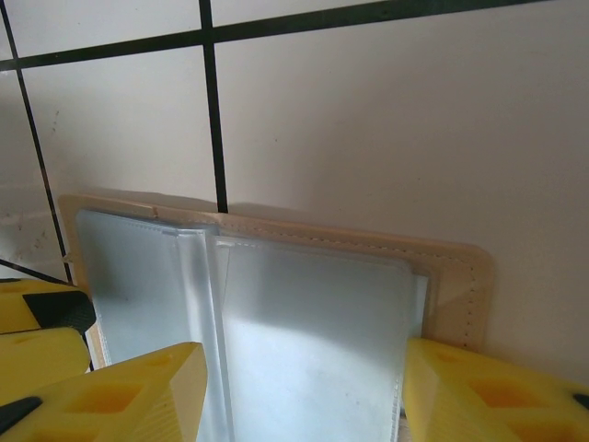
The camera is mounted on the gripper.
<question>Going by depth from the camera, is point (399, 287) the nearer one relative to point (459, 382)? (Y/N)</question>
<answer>N</answer>
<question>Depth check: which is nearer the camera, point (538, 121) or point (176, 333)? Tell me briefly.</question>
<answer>Looks like point (538, 121).</answer>
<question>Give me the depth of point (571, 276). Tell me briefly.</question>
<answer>Point (571, 276) sits about 7.3 cm away.</answer>
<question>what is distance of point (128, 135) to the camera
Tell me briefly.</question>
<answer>Looks like 12.4 cm.</answer>
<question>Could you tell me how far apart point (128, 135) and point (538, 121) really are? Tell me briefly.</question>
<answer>It comes to 11.8 cm.</answer>
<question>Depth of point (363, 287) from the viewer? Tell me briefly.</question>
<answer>9.1 cm or so.</answer>
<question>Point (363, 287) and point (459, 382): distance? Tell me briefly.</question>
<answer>The distance is about 3.1 cm.</answer>
